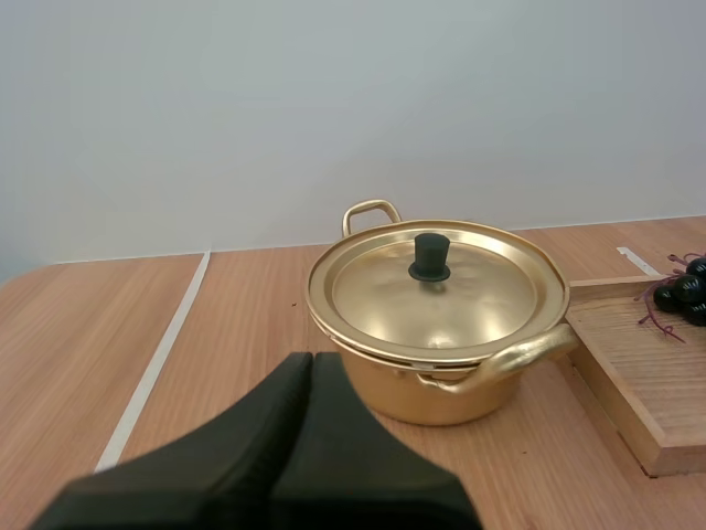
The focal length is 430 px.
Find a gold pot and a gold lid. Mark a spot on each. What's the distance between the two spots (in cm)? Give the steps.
Gold pot: at (437, 309), depth ≈ 25.3 cm
Gold lid: at (503, 295), depth ≈ 26.5 cm
Gap in the image plane ≈ 4.4 cm
Depth gap = 26.5 - 25.3 = 1.2 cm
Straight-line distance = sqrt(gap in the image plane^2 + depth gap^2) = sqrt(4.4^2 + 1.2^2) = 4.6 cm
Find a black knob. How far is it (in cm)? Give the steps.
Position in the image: (430, 267)
Opposite edges: (429, 233), (429, 281)
Size in pixels = 281 - 233 = 48 px
Actual size ≈ 3.1 cm
Depth = focal length * actual size / size in pixels = 430 * 3.1 / 48 = 27.8 cm
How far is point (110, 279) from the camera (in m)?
0.46
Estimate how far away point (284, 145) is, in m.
0.44
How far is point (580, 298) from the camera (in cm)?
36.1
